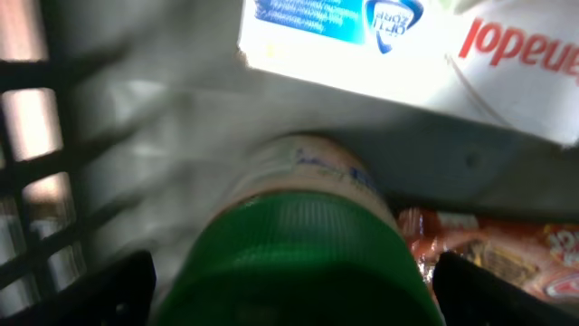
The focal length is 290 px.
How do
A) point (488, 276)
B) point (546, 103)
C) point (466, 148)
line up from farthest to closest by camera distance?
point (466, 148), point (546, 103), point (488, 276)

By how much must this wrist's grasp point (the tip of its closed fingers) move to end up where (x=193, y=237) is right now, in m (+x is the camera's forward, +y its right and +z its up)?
(0.052, -0.049, -0.004)

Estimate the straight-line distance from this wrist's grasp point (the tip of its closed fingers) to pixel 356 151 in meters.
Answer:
0.060

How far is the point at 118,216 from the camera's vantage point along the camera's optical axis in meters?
0.144

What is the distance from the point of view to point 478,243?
127mm

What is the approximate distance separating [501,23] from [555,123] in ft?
0.135

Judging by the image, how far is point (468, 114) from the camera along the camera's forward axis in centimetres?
10.4

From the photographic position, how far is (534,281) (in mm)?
129

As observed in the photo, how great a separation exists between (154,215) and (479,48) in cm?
15.3

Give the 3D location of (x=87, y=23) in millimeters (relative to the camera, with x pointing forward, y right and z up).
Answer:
(112, -79, 54)

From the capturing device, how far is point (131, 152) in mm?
133

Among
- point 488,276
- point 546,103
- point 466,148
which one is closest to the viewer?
point 488,276

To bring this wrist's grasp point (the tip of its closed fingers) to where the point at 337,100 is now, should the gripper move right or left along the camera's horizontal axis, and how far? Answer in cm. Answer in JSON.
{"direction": "right", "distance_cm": 2.0}

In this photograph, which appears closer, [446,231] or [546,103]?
[546,103]

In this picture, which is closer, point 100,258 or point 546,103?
point 546,103

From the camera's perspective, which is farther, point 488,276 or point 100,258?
point 100,258

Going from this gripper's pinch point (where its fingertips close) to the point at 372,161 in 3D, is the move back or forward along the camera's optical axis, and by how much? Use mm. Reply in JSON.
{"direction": "forward", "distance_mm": 37}

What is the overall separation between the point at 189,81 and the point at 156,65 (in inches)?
0.58

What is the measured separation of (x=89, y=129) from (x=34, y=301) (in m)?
0.072

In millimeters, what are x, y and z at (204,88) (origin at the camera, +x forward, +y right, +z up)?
(123, -37, 31)

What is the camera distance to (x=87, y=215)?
0.136 metres

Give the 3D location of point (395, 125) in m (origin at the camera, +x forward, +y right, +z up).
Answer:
(0.126, 0.045, 0.016)

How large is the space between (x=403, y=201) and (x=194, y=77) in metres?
0.108

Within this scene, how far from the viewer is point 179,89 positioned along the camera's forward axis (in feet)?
0.405

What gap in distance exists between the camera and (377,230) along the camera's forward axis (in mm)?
69

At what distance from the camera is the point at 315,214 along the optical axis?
6.5 centimetres

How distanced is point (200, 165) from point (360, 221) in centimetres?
9.0
